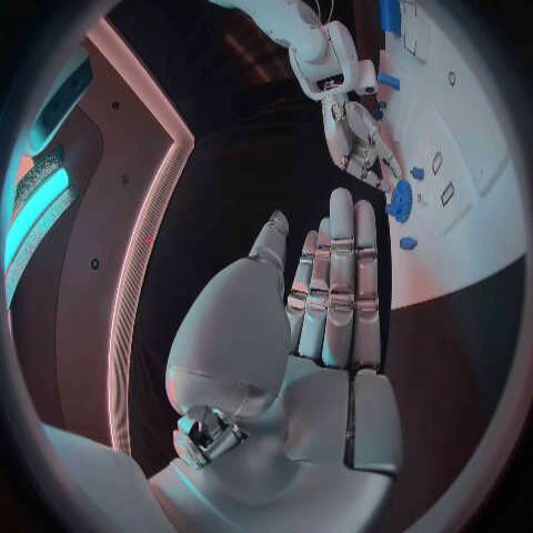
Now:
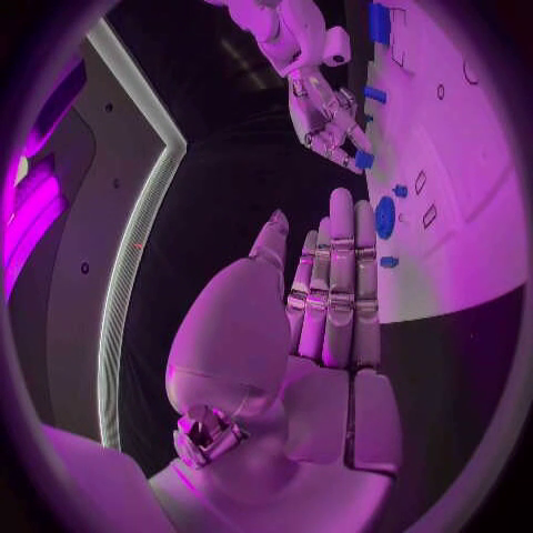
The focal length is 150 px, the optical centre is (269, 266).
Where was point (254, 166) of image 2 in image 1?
[264, 158]
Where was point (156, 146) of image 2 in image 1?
[163, 142]
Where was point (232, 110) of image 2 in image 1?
[240, 104]
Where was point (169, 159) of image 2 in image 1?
[177, 154]
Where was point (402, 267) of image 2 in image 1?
[421, 247]
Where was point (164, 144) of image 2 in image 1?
[172, 140]
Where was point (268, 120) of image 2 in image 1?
[276, 113]
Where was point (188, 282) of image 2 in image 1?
[199, 275]
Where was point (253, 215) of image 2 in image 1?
[265, 207]
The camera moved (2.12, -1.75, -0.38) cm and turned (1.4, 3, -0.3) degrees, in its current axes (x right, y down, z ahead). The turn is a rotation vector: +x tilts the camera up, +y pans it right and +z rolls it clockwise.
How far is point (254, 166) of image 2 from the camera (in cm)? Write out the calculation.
In image 1: (264, 158)
Lens distortion: too large to triangulate
Depth ≈ 91.3 cm
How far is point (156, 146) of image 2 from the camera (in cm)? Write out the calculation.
In image 1: (163, 142)
Lens distortion: too large to triangulate
Depth ≈ 115.2 cm
